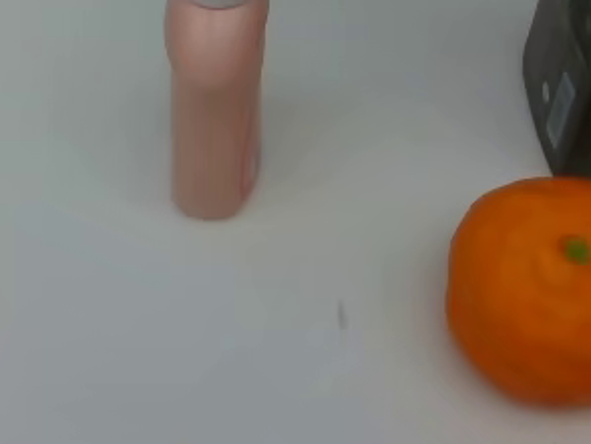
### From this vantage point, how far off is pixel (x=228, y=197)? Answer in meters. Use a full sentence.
Along the camera's viewing axis, pixel (x=228, y=197) is 0.424 m out.

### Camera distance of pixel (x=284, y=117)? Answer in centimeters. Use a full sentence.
The z-distance from the camera to pixel (x=284, y=117) is 46.3 cm.

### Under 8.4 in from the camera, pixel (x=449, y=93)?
Nope.

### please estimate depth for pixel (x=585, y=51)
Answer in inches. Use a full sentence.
Along the camera's viewing axis, pixel (x=585, y=51) is 16.1 in out.

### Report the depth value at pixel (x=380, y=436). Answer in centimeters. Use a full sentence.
Pixel (x=380, y=436) sits 39.0 cm from the camera.

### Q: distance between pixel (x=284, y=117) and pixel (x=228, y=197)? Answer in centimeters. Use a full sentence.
The Euclidean distance from pixel (x=284, y=117) to pixel (x=228, y=197) measures 5.3 cm.

